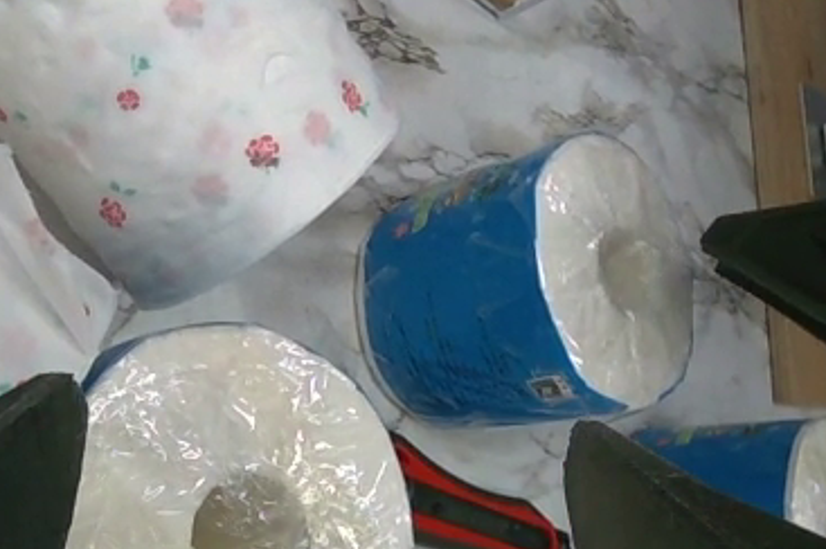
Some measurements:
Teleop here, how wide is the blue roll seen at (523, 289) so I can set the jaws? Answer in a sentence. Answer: It's about 14 centimeters across.
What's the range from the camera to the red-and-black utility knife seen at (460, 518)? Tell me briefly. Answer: Roughly 39 centimeters.
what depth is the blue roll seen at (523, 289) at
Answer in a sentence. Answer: I'd estimate 32 centimeters.
